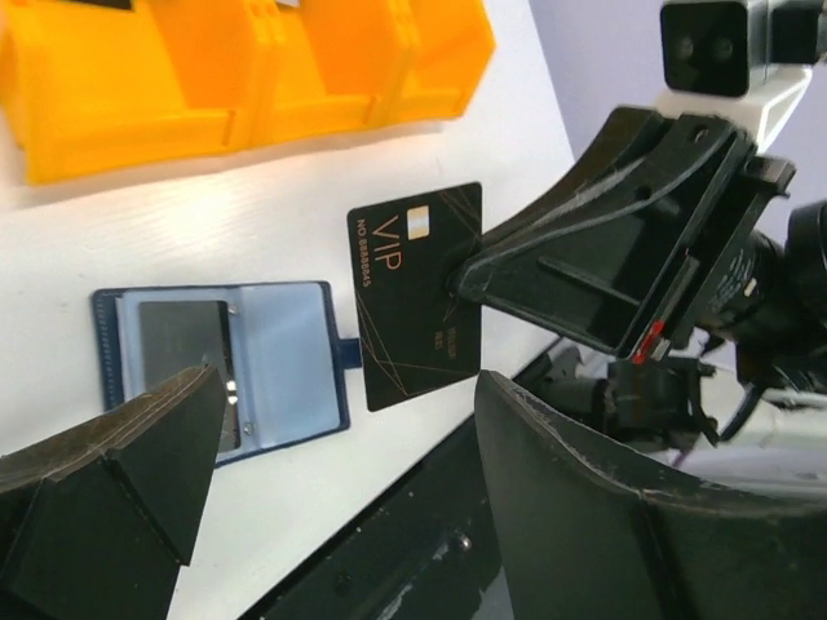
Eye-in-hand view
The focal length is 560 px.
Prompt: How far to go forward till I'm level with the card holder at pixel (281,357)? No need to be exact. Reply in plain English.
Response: Roughly 117 mm ahead of the tips.

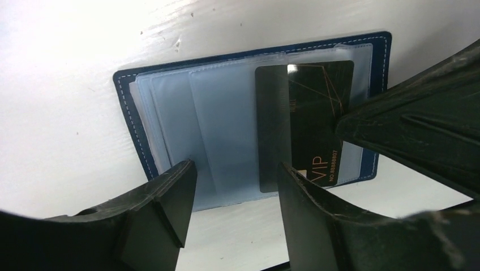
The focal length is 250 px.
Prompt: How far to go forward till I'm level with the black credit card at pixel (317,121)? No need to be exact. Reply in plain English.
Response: Roughly 23 mm ahead of the tips.

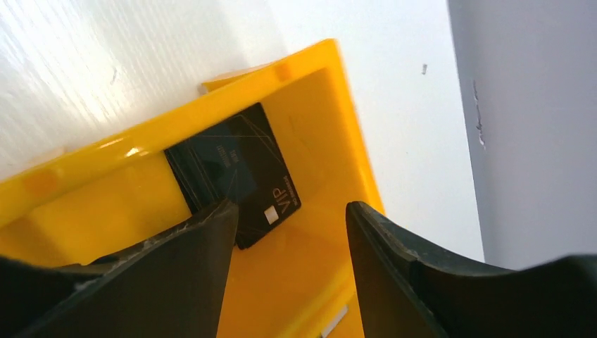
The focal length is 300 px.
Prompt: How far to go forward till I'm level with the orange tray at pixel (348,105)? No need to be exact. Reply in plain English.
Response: Roughly 34 mm ahead of the tips.

